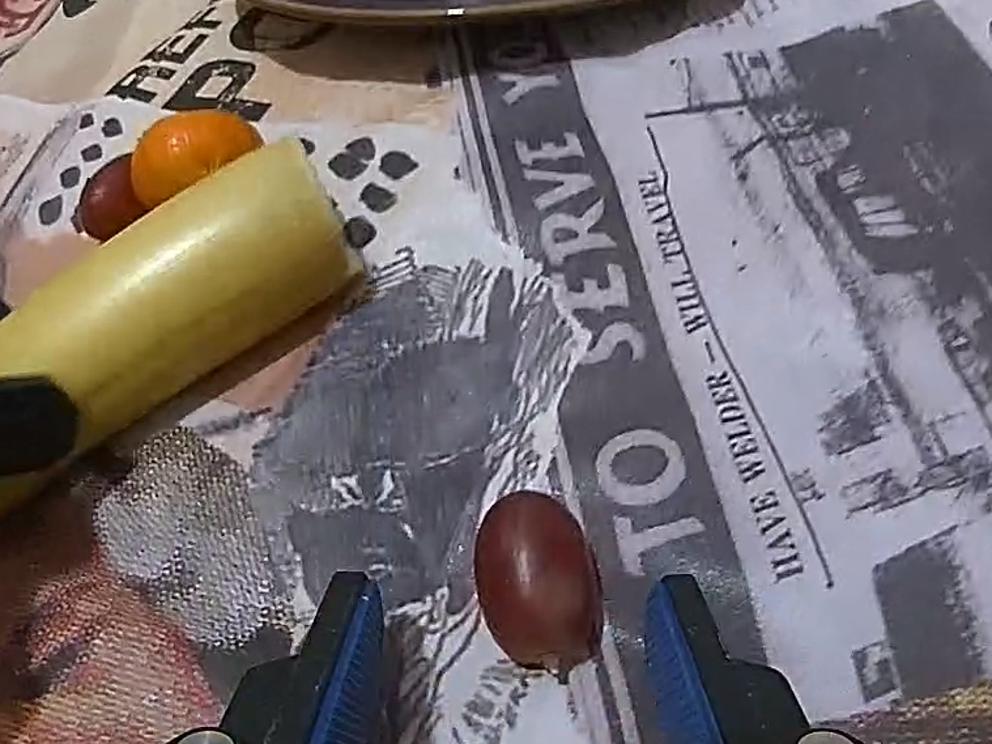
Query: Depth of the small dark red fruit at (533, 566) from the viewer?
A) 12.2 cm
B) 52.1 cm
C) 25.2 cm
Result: A
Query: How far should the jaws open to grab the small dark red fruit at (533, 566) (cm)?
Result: 1.9 cm
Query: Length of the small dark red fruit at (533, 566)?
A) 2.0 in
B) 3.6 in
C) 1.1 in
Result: C
